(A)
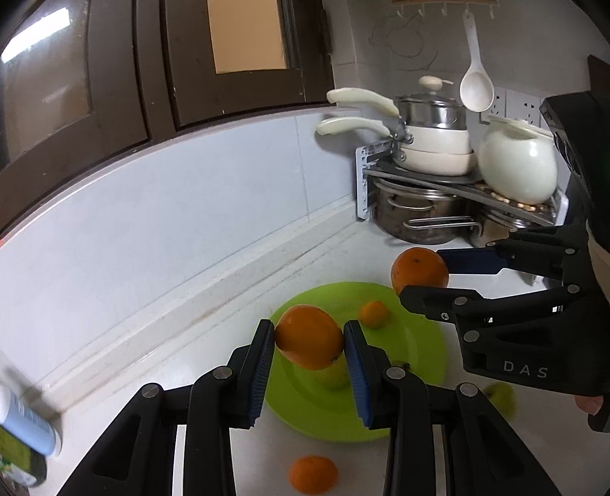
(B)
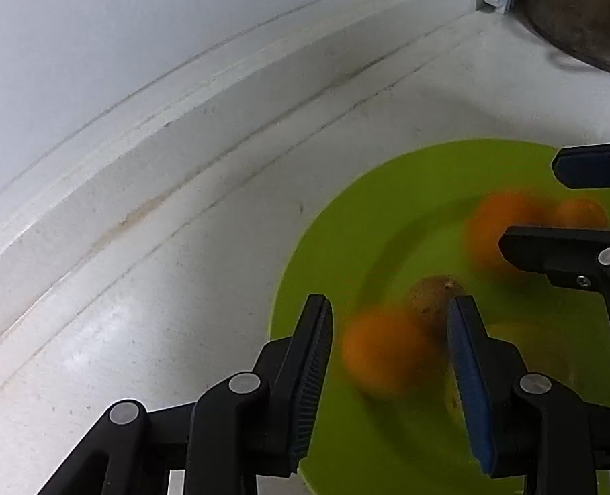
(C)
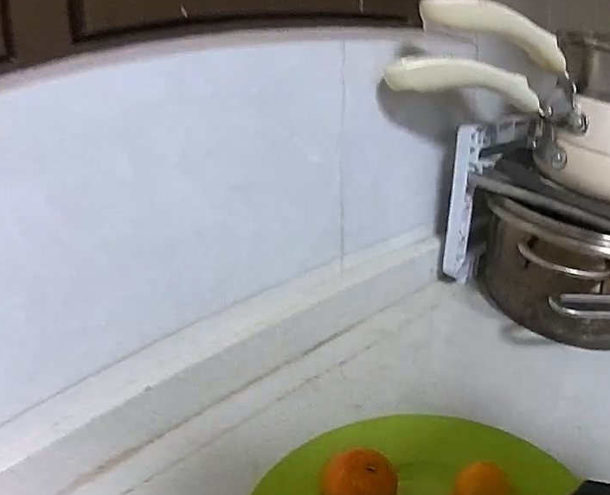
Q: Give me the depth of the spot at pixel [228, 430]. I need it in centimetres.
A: 35.4cm
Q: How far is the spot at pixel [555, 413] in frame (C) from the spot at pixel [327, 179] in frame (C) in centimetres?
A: 25.2cm
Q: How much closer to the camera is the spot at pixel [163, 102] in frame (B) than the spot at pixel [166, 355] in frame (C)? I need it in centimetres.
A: 13.5cm
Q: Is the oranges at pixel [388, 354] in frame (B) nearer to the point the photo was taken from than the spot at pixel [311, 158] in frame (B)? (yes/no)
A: Yes
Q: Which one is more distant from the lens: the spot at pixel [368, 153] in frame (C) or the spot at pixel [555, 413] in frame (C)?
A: The spot at pixel [368, 153] in frame (C)
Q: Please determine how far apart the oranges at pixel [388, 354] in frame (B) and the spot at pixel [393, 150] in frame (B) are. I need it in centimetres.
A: 14.0cm
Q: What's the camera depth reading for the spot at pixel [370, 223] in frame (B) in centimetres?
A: 19.2cm
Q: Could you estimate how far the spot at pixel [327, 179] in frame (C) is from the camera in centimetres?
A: 41.6cm
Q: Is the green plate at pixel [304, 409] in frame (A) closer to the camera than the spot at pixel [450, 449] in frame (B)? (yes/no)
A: No
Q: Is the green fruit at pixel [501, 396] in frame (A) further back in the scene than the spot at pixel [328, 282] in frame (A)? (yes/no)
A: No
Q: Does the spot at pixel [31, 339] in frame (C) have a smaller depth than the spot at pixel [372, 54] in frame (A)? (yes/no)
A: Yes
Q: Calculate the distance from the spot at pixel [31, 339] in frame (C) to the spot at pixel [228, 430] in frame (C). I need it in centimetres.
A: 15.3cm
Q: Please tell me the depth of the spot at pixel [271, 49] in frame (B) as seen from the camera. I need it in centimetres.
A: 23.8cm
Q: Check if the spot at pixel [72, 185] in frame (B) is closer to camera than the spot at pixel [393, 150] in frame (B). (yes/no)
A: Yes
